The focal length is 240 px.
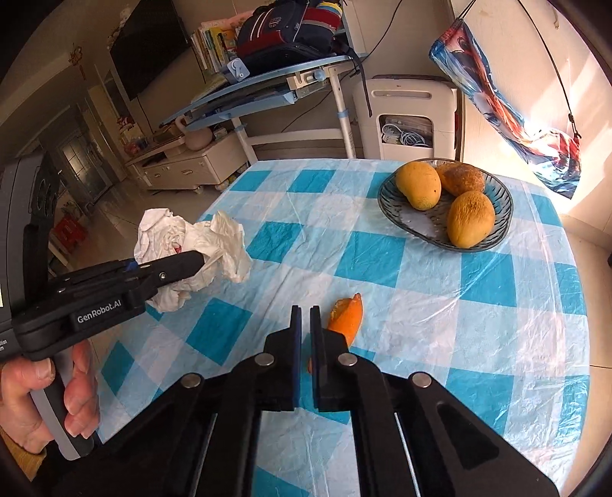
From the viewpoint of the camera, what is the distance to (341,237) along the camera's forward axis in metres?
0.233

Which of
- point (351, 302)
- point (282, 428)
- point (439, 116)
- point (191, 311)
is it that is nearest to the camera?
point (282, 428)

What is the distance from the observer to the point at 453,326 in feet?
0.472

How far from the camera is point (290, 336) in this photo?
0.095 metres

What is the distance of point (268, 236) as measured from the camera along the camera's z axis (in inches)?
10.45

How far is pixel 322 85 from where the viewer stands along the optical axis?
2.189 ft

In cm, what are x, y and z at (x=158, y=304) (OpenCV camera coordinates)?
(-10.9, 3.6, 14.7)

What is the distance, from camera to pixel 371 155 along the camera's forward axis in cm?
83.0

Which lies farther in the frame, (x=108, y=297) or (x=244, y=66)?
(x=244, y=66)

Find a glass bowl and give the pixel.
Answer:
(505, 207)

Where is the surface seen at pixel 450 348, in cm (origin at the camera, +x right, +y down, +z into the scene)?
(10.2, 6.5, 13.4)

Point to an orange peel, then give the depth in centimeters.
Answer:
(346, 315), 16.3 centimeters

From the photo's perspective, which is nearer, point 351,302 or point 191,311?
point 351,302

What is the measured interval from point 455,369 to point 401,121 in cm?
82.5

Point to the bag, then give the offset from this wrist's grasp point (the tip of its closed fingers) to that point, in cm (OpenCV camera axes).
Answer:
(214,237), offset (-6.8, -5.0, 3.5)

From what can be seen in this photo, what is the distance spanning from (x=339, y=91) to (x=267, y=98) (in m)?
0.304

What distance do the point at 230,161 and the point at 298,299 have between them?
124.4cm

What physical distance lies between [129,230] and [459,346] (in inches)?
84.99

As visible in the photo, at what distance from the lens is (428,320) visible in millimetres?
155

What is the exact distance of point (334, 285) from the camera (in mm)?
199
